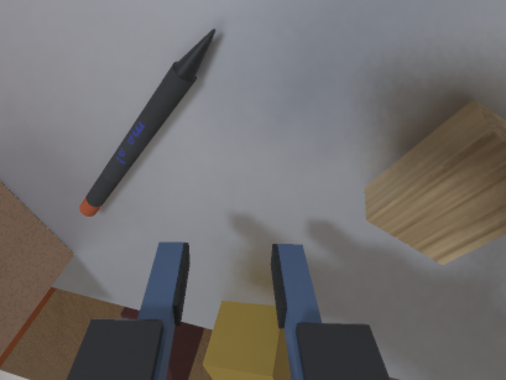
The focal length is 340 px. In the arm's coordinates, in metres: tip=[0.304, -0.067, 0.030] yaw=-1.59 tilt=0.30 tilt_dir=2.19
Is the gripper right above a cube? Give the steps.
Cube: at (249, 353)
Going straight down, the gripper lands at: (252, 182)
Error right in the picture: about 0.010 m
Error up in the picture: about -0.101 m
Picture right, in the arm's axes = (cos(yaw), sin(yaw)) = (cos(-1.59), sin(-1.59)) = (-0.019, -1.000)
Picture up, in the arm's axes = (-sin(yaw), cos(yaw)) = (1.000, -0.019)
Move = error right * picture right + error up * picture up = 0.010 * (-0.019, -1.000) + (-0.101) * (1.000, -0.019) = (-0.101, -0.008) m
Target = tip + move = (0.304, -0.067) + (-0.101, -0.008) = (0.203, -0.075) m
Length of the move = sqrt((-0.101)^2 + (-0.008)^2) = 0.101 m
Lined up (within 0.02 m)? 0.101 >= 0.02, so no
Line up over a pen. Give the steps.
Pen: at (147, 124)
Going straight down, the gripper lands at: (252, 182)
Error right in the picture: about -0.041 m
Error up in the picture: about 0.029 m
Picture right, in the arm's axes = (cos(yaw), sin(yaw)) = (cos(-1.59), sin(-1.59)) = (-0.019, -1.000)
Picture up, in the arm's axes = (-sin(yaw), cos(yaw)) = (1.000, -0.019)
Move = error right * picture right + error up * picture up = -0.041 * (-0.019, -1.000) + 0.029 * (1.000, -0.019) = (0.030, 0.040) m
Target = tip + move = (0.304, -0.067) + (0.030, 0.040) = (0.334, -0.027) m
Length of the move = sqrt(0.030^2 + 0.040^2) = 0.050 m
Lined up to begin with (within 0.02 m)? 0.050 >= 0.02, so no
